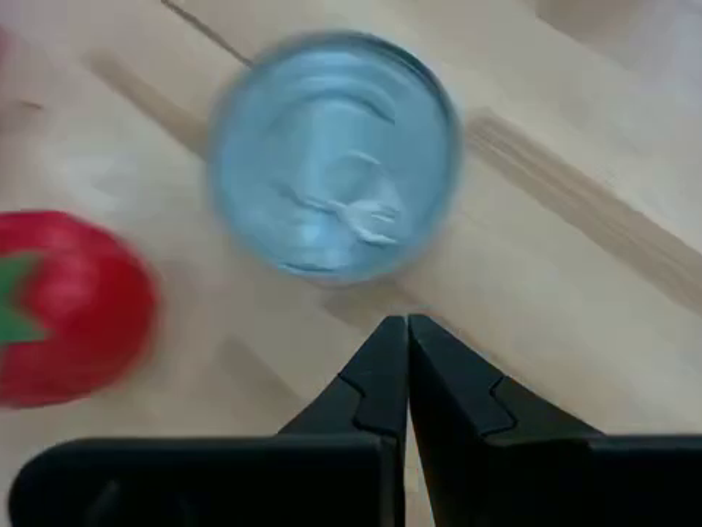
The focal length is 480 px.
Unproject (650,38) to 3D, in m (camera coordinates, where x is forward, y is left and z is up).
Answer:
(0.180, -0.117, 0.088)

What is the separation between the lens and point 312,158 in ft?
0.51

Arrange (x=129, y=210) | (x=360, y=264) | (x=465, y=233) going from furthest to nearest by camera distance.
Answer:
(x=129, y=210) → (x=465, y=233) → (x=360, y=264)

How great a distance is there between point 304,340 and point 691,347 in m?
0.14

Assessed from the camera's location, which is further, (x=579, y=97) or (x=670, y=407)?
(x=579, y=97)

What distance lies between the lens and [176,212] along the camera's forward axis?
0.20 metres

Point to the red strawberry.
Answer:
(29, 306)

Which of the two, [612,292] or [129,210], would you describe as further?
[129,210]

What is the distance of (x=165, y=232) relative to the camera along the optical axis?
0.651 feet

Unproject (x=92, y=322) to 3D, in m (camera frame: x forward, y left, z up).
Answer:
(0.142, 0.075, -0.017)

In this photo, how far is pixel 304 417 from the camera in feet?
0.21

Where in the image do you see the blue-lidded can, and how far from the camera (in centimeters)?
(335, 154), 15.5 centimeters

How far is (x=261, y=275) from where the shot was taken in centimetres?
18.9

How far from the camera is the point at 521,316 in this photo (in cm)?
17.1

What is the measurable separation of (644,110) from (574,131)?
27 mm

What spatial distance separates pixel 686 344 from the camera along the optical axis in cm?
16.1

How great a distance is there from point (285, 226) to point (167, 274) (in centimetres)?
6.9

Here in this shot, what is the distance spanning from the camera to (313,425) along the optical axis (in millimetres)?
61

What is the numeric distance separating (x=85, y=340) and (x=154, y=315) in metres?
0.03
